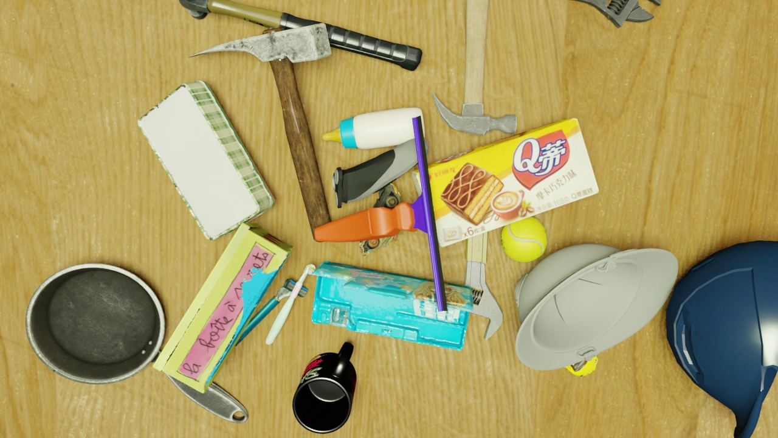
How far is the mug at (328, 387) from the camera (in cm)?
81.2
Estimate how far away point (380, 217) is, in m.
0.72
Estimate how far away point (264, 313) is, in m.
0.83
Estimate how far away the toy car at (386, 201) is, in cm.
80.9
